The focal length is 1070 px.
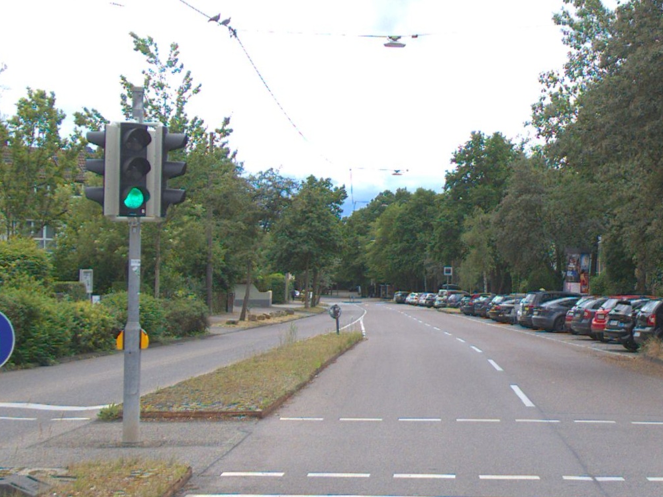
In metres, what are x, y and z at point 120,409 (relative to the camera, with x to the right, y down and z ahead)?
(-2.44, 1.79, 12.83)

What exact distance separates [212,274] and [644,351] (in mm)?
34961

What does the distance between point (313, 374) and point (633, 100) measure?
9175mm

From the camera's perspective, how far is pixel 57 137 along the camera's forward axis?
159 ft

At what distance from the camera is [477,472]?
28.8 feet

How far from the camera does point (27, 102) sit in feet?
161

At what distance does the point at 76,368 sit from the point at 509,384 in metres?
8.45

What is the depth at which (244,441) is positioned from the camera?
1088 cm

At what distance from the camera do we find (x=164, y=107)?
105 feet

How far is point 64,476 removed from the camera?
7836mm

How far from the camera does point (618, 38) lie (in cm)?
2235

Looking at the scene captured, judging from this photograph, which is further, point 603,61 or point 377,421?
point 603,61

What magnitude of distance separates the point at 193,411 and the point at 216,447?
7.81 feet

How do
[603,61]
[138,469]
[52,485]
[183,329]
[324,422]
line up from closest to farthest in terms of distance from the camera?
[52,485], [138,469], [324,422], [603,61], [183,329]

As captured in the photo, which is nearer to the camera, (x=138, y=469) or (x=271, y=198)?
(x=138, y=469)

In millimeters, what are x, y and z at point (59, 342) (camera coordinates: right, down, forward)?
(-5460, 1821, 22474)

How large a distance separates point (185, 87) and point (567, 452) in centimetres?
2452

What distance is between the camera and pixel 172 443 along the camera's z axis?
35.2ft

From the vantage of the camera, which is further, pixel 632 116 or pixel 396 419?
pixel 632 116

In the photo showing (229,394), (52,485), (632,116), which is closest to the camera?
(52,485)

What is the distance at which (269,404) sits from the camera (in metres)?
13.2

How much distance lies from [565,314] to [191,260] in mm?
21686

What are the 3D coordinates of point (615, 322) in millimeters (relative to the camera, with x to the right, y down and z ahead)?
(7743, 1926, 28581)
